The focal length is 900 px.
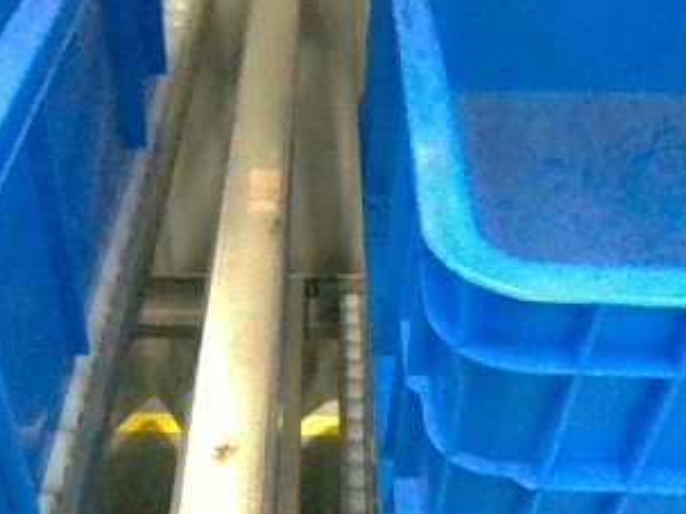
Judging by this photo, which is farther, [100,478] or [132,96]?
[132,96]

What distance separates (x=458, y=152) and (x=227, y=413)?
0.550ft

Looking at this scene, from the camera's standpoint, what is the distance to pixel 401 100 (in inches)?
13.22

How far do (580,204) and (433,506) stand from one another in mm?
308

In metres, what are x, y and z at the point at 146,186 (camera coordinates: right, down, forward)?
(-0.127, -0.044, 0.578)

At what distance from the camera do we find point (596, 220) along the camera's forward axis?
0.55 meters

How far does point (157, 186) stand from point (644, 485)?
0.40 meters

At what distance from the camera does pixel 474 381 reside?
25.7 centimetres

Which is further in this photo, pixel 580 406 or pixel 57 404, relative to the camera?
pixel 57 404

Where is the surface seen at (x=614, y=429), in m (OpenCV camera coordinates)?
(0.079, 0.050, 0.265)

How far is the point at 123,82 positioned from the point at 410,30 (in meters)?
0.26

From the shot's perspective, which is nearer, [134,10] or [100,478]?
[100,478]

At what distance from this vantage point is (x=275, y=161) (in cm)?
56.9

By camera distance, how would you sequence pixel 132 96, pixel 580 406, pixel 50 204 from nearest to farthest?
pixel 580 406 < pixel 50 204 < pixel 132 96

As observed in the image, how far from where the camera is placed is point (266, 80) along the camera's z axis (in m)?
0.66

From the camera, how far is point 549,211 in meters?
0.56

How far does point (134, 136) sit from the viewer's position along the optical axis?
1.904 ft

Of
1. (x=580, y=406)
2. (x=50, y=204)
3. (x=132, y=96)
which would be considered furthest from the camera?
(x=132, y=96)

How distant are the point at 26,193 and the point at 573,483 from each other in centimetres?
22.4

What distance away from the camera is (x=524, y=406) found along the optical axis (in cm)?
26.1

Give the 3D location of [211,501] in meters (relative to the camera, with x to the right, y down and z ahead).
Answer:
(-0.052, 0.096, 0.345)

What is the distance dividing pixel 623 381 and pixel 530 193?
1.081ft

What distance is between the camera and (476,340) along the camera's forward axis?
0.812ft
